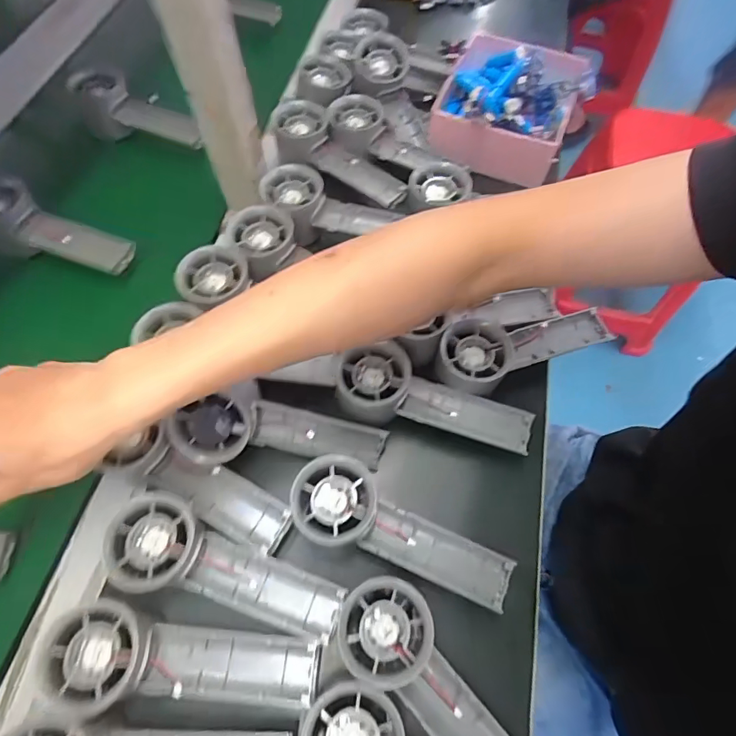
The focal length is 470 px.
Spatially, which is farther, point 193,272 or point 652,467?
point 652,467

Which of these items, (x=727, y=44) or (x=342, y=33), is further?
(x=727, y=44)

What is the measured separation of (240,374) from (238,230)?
0.206 metres

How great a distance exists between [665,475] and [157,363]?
0.441 m

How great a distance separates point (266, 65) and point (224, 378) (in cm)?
142.5

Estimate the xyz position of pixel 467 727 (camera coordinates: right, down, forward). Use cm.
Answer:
(6.0, 21.9, 28.6)

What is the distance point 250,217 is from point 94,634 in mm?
335

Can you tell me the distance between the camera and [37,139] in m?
0.482

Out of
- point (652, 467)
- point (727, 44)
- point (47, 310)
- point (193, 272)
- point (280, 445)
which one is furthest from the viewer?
point (727, 44)

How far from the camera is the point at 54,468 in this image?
259mm

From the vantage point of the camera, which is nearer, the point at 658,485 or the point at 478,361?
the point at 478,361

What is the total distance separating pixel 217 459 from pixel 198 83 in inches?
11.75

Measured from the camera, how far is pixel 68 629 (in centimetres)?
28.2

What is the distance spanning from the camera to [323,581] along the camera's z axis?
0.316 metres

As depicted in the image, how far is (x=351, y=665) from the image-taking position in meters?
0.279

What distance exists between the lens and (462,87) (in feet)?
1.750

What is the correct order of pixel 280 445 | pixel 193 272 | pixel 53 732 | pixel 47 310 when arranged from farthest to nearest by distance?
1. pixel 47 310
2. pixel 193 272
3. pixel 280 445
4. pixel 53 732

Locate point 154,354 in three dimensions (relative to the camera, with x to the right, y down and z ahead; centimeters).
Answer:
(-11.9, -0.8, 26.3)

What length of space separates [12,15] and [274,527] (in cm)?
118.4

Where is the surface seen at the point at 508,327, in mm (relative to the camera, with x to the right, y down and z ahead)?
(122, -35, 407)

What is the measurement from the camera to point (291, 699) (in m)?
0.287

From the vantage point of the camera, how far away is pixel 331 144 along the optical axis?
489mm

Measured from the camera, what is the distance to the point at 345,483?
0.330 metres
